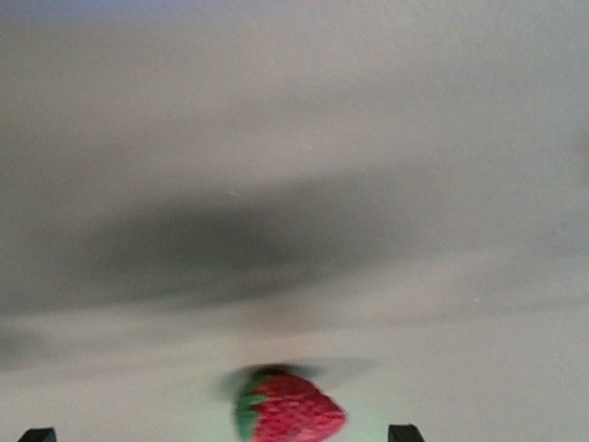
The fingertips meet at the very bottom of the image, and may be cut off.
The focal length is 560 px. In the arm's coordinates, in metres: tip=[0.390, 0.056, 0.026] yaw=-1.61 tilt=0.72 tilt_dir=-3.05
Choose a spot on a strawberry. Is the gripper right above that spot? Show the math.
Strawberry: at (283, 416)
Where the gripper would land: (214, 333)
Offset right in the picture ≈ 0.021 m
Offset up in the picture ≈ -0.027 m
Picture right, in the arm's axes = (cos(yaw), sin(yaw)) = (cos(-1.61), sin(-1.61)) = (-0.039, -0.999)
Picture up, in the arm's axes = (-sin(yaw), cos(yaw)) = (0.999, -0.039)
Move = offset right × picture right + offset up × picture up = 0.021 × (-0.039, -0.999) + (-0.027) × (0.999, -0.039) = (-0.028, -0.020) m
Target = tip + move = (0.390, 0.056) + (-0.028, -0.020) = (0.362, 0.036) m
Length of the move = √((-0.028)² + (-0.020)²) = 0.034 m
Lined up (within 0.02 m)? 0.034 ≥ 0.02, so no
